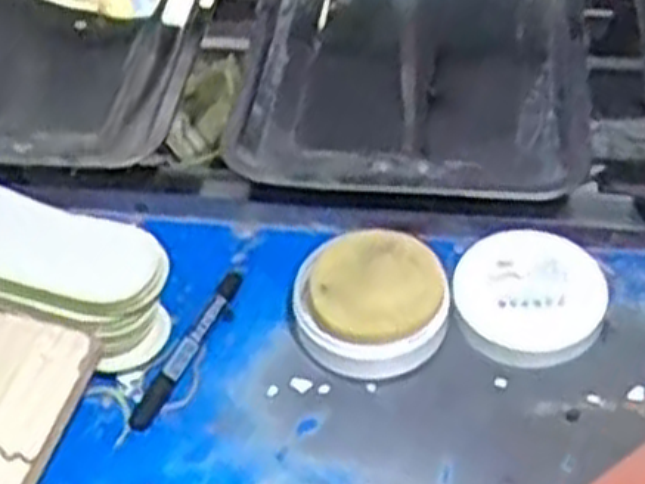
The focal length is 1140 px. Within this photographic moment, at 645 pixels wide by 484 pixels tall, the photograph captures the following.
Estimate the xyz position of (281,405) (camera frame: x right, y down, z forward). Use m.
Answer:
(-0.028, 0.109, 0.760)

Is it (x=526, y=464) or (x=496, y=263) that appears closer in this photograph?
(x=526, y=464)

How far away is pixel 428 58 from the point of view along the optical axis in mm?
1343

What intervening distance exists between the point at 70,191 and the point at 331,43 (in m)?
0.620

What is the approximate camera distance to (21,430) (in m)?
0.687

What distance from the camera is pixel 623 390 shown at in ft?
2.539

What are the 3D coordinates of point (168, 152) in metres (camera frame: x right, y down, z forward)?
(-0.257, -0.150, 1.916)

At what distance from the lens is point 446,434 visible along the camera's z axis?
72.9 centimetres

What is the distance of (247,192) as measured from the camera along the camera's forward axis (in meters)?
0.910

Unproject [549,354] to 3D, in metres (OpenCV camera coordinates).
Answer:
(0.156, 0.077, 0.777)

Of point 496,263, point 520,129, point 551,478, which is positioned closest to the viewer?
point 551,478

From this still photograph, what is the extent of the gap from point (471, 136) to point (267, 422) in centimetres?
42.3

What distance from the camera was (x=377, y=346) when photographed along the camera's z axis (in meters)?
0.764

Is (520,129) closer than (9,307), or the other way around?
(9,307)

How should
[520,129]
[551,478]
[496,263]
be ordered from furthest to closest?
[520,129] > [496,263] > [551,478]

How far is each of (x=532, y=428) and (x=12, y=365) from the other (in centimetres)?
33.6

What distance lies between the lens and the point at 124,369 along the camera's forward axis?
30.61 inches

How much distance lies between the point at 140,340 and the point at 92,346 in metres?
0.046

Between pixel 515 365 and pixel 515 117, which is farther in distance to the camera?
pixel 515 117

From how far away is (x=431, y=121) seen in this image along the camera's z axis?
1.154m

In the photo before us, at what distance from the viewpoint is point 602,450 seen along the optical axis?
0.741 metres

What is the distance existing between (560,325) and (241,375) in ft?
0.733

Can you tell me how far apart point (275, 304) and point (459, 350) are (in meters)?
0.139
